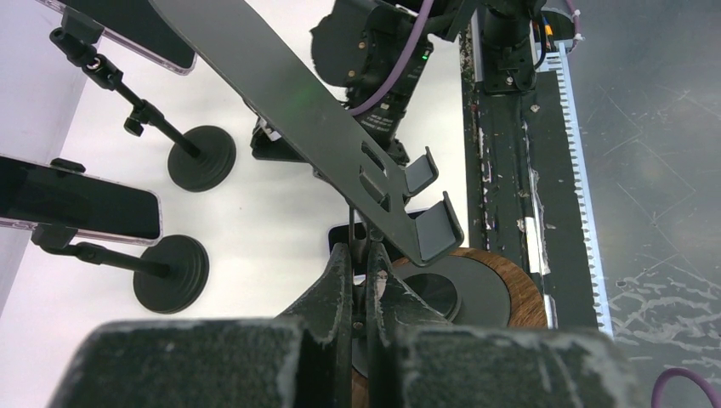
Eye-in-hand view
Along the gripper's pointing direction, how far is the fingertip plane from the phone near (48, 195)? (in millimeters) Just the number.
141
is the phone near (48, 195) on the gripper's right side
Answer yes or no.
No.
